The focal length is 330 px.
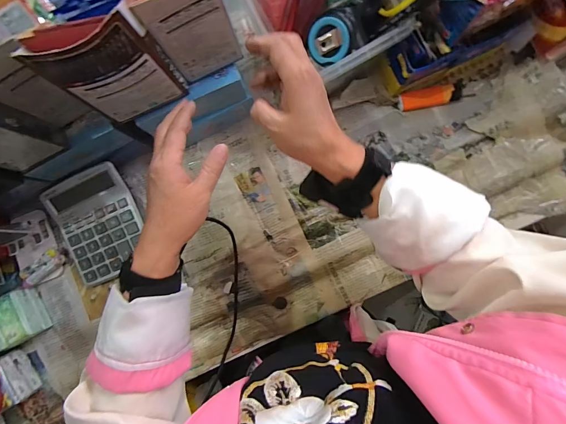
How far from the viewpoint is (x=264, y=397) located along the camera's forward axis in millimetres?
278

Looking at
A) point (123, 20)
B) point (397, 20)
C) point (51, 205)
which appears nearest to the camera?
point (123, 20)

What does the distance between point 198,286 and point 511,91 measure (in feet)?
1.76

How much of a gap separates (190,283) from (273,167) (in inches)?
8.78

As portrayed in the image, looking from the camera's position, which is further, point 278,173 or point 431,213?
point 278,173

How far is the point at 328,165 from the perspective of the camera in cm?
30.4

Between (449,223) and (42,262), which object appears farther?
(42,262)

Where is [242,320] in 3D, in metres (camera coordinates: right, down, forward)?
(-0.068, 0.177, 0.522)

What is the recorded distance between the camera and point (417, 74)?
43.5cm

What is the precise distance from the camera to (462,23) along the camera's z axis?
37.8 centimetres

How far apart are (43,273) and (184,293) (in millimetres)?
336

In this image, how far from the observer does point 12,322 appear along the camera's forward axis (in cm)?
47.0

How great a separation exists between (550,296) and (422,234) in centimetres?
9.2

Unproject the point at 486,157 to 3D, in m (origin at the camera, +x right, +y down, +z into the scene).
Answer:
(0.288, -0.078, 0.493)

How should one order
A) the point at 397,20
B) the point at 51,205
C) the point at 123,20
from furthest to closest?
the point at 51,205 > the point at 397,20 > the point at 123,20

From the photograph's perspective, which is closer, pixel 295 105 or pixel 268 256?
pixel 295 105

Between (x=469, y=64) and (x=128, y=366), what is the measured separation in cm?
58.3

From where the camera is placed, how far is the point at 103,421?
0.918ft

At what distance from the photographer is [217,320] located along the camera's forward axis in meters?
0.53

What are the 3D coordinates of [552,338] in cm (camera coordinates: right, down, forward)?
(15.7, 7.5, 20.3)

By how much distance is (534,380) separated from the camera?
7.46 inches

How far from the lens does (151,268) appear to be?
0.29 metres

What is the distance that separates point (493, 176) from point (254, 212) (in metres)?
0.35
